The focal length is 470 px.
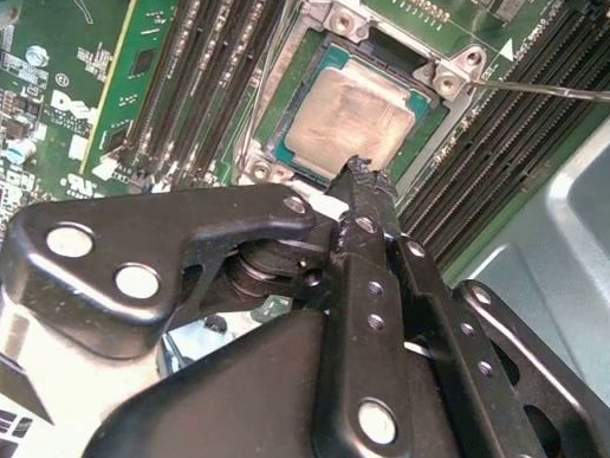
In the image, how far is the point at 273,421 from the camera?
0.205ft

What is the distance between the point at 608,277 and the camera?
159 millimetres

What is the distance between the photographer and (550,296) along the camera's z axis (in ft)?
0.585

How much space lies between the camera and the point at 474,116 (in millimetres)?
189

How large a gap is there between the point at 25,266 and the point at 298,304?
0.209ft

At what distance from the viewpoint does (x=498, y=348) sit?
10.5cm

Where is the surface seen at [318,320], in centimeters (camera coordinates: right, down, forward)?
(0.3, 1.6, 8.4)

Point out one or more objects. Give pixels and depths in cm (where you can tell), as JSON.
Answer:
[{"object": "cpu", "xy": [348, 116], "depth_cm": 18.4}, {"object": "thin wire lever", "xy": [566, 91]}]

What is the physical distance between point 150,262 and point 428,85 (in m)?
0.142

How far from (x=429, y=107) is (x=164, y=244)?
13.9 cm

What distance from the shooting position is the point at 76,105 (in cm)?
19.8

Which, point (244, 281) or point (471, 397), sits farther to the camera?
point (244, 281)

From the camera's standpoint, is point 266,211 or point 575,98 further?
point 575,98

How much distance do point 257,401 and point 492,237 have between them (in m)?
0.186

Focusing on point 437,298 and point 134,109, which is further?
point 134,109

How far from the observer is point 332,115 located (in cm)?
18.4

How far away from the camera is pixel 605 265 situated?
0.163 m

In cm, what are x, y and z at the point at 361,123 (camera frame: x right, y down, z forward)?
(2.2, -4.2, 18.5)
